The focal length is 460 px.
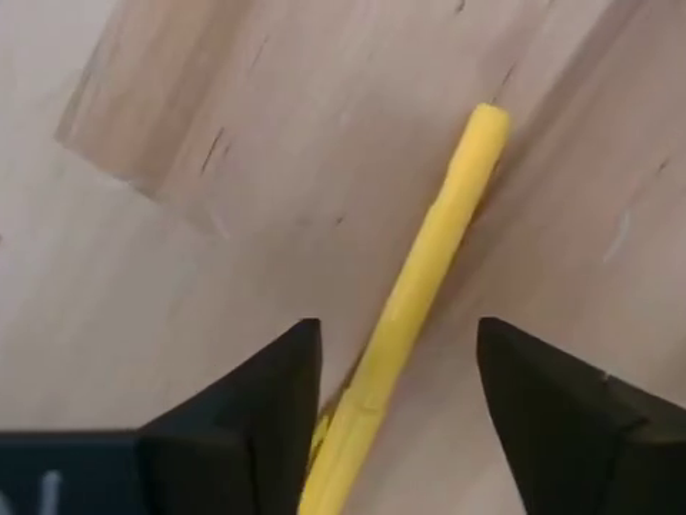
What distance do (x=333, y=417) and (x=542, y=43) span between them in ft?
0.329

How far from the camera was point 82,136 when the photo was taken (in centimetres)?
11.1

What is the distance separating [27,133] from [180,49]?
0.140 ft

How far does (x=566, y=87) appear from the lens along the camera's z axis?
10.0 centimetres

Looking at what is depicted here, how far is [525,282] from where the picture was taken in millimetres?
110

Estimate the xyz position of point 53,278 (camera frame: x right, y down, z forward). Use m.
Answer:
(-0.073, 0.005, 0.120)

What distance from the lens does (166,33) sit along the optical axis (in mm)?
105

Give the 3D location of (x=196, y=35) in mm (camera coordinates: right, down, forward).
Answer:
(-33, -50, 105)

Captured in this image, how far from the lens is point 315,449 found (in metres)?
0.119

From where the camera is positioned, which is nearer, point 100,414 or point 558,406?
point 558,406

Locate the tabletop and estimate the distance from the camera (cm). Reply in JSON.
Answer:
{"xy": [157, 186], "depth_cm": 11.2}

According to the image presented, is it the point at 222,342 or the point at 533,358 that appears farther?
the point at 222,342

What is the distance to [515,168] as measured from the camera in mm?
105

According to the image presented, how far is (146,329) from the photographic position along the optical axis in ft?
0.395

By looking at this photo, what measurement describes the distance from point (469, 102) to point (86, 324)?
0.110m

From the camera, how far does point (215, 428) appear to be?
2.37 inches

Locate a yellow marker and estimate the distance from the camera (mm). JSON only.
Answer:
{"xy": [432, 279], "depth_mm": 105}

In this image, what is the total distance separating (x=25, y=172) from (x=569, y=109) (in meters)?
0.129

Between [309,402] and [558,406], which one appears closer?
[558,406]
